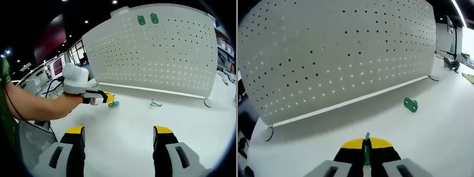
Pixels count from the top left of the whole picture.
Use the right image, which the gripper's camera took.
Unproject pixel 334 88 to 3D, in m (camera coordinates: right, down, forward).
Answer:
(-0.051, -0.001, 0.218)

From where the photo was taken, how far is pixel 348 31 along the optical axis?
16.9 centimetres

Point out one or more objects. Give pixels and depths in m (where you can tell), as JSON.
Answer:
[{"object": "white table", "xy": [441, 136]}, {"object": "white perforated board", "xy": [340, 44], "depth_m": 0.178}]

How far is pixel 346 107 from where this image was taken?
0.789ft

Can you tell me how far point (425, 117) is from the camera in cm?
16.4

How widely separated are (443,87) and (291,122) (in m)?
0.55

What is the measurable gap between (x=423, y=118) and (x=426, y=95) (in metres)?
0.11

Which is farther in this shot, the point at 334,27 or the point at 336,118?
the point at 336,118

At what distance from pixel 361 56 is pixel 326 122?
17.2 cm

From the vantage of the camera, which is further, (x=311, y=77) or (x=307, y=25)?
(x=311, y=77)

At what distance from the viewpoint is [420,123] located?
0.15m

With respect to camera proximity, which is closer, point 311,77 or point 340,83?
point 311,77

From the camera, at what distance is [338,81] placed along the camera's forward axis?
214 mm

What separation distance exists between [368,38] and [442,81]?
393mm

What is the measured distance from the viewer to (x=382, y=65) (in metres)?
0.23

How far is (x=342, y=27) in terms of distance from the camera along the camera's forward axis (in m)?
0.16

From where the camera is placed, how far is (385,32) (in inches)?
7.67

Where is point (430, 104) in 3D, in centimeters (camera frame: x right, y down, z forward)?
(20.7, 4.1, 19.5)
